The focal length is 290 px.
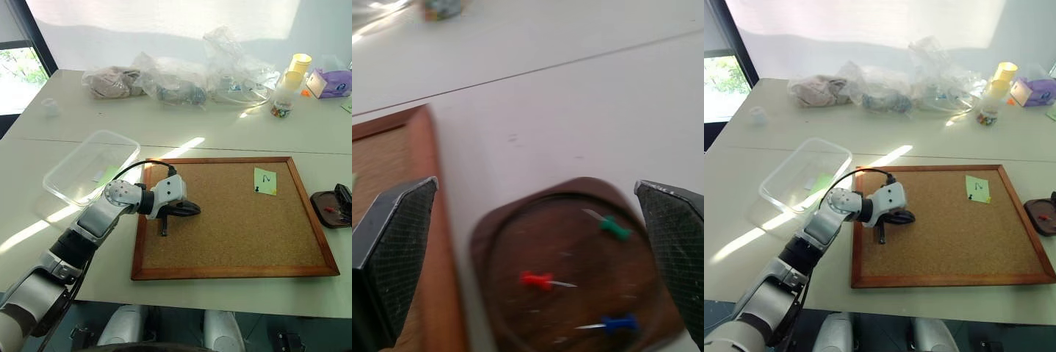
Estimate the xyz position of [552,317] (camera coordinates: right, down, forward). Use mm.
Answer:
(11, 64, 130)

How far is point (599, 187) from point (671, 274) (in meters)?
0.092

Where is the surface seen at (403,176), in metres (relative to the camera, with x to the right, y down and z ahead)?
(-0.084, 0.000, 0.187)

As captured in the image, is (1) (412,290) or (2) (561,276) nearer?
(1) (412,290)

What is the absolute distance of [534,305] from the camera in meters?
0.133

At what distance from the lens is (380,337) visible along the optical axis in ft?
0.200

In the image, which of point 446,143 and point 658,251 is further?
point 446,143

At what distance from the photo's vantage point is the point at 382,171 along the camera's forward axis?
0.192 metres

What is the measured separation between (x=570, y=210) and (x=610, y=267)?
0.117 feet

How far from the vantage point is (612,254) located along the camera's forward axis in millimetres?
146

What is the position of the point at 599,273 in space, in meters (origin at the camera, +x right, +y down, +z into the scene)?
(0.034, 0.047, 0.141)

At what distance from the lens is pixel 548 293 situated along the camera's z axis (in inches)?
5.37

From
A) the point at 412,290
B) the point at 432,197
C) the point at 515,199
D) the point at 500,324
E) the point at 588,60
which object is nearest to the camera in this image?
the point at 412,290

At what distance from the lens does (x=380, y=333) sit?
0.061m

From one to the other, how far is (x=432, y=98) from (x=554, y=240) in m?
0.180

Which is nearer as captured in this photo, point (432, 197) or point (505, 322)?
point (432, 197)

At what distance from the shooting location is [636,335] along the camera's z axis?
0.414ft

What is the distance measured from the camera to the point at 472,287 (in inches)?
5.79

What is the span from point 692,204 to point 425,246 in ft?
0.249

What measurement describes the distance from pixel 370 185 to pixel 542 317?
0.453 ft

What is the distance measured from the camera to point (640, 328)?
0.127 metres

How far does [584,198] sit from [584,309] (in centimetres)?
5.9

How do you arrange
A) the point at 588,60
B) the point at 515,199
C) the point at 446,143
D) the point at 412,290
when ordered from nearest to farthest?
the point at 412,290 → the point at 515,199 → the point at 446,143 → the point at 588,60
